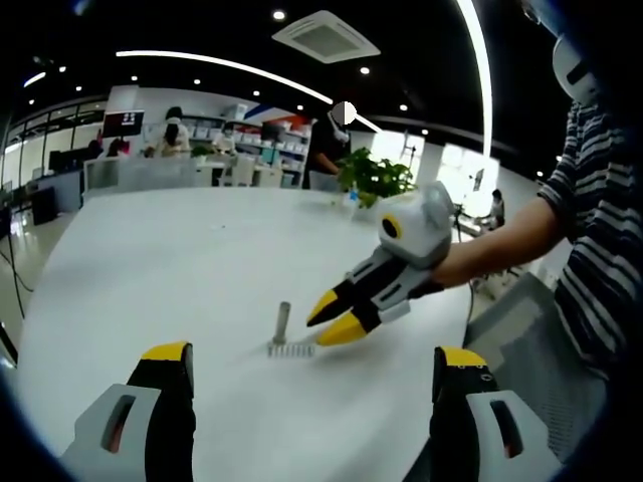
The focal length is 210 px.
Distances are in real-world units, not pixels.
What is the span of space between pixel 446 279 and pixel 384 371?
0.426 feet

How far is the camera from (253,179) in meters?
2.95

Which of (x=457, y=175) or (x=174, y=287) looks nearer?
(x=174, y=287)

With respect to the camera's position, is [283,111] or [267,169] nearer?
[267,169]

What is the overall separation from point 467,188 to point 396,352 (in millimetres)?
4997

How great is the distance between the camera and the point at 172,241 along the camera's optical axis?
1.282 ft

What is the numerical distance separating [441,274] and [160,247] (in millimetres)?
488

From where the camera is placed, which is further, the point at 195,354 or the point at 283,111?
the point at 283,111

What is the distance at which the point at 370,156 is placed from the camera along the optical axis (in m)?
0.87

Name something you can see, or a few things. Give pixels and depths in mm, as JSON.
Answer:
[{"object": "spring", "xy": [291, 348], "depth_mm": 228}, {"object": "pin", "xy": [281, 321], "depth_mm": 217}]

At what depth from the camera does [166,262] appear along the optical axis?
31.6 cm

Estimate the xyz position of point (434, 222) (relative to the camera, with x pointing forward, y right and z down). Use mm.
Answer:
(173, 107, -25)

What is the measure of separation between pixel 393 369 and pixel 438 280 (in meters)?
0.12

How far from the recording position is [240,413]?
0.454 feet

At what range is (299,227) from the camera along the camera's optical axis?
65.8 centimetres

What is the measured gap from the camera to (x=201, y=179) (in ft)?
7.79

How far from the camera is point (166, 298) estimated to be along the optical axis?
0.24 metres

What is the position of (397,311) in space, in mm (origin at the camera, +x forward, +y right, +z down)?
(190, 77, 60)
